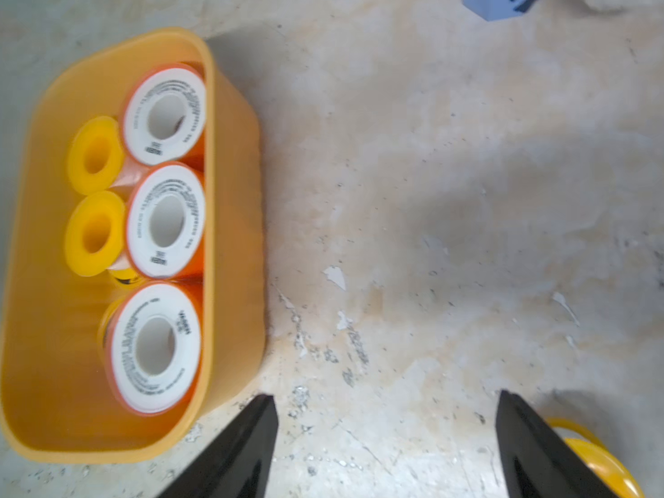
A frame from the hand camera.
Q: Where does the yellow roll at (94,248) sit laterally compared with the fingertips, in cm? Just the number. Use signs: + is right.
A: -20.2
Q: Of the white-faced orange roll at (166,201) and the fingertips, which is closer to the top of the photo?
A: the white-faced orange roll at (166,201)
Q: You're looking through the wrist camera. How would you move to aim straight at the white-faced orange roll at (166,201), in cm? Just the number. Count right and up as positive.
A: [-13.5, 2.1]
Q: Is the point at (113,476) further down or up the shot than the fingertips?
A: down
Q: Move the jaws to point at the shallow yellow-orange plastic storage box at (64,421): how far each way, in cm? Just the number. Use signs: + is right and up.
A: [-19.5, -9.1]
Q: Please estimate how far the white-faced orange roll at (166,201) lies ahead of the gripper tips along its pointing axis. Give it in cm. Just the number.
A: 12.1
